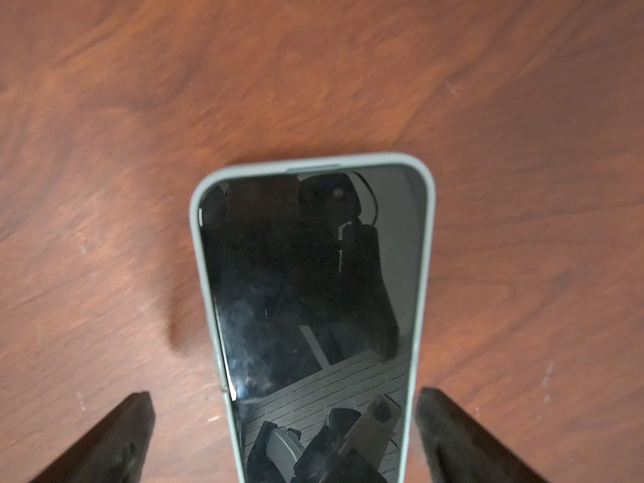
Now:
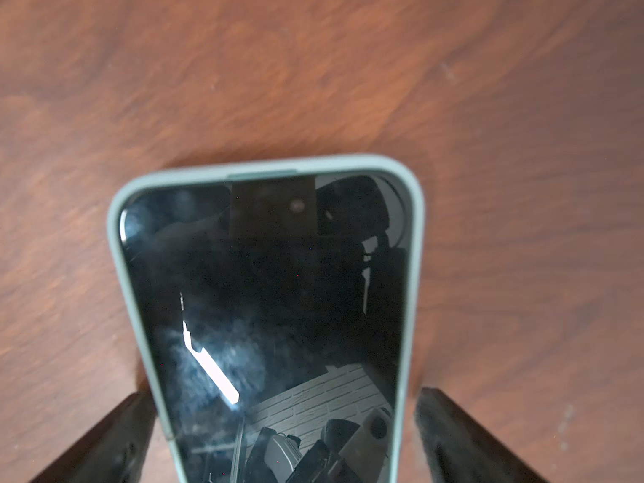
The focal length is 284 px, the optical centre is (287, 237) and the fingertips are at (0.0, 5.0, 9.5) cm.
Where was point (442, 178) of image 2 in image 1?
[446, 171]
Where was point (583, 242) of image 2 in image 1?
[558, 223]
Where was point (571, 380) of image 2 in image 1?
[551, 339]
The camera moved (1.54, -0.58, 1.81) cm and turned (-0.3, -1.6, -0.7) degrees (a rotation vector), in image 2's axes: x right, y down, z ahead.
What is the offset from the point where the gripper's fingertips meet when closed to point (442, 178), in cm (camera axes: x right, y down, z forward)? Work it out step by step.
In image 1: (446, 171)
Lens distortion: small
Corrected for the turn = (446, 171) rotated by (0.3, 1.6, 0.7) degrees = (458, 170)
Disparity in x = 458 - 442 = 16 px
Pixels from centre = 458 - 287 = 171 px
Depth = (focal length · move right - pixels from centre · move ahead) / disparity = (284 · 1.54 - 171 · 1.81) / 16 = (437.36 - 309.51) / 16 = 127.85 / 16 = 8.0 cm
Right of the camera = (x - centre x) · depth / focal length = (442 - 287) · 8.0 / 284 = 4.4 cm
Down from the camera = (y - centre y) · depth / focal length = (178 - 237) · 8.0 / 284 = -1.7 cm
From the fingertips = (right, down, depth) - fingertips = (4.4, -1.7, 8.0) - (0.0, 5.0, 9.5) = (4.4, -6.7, -1.5) cm
Is that point where the fingertips would close? no
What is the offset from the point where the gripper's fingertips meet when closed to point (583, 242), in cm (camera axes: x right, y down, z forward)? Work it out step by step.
In image 1: (558, 223)
Lens distortion: small
Corrected for the turn = (558, 223) rotated by (0.3, 1.6, 0.7) degrees = (574, 225)
Disparity in y = 225 - 242 = -17 px
Pixels from centre = 225 - 237 = -12 px
Depth = (focal length · move down - pixels from centre · move ahead) / disparity = (284 · (-0.58) - (-12) · 1.81) / (-17) = (-164.72 - (-21.72)) / (-17) = -143 / (-17) = 8.4 cm
Right of the camera = (x - centre x) · depth / focal length = (583 - 287) · 8.4 / 284 = 8.8 cm
Down from the camera = (y - centre y) · depth / focal length = (242 - 237) · 8.4 / 284 = 0.1 cm
From the fingertips = (right, down, depth) - fingertips = (8.8, 0.1, 8.4) - (0.0, 5.0, 9.5) = (8.8, -4.9, -1.1) cm
Is that point where the fingertips would close? no
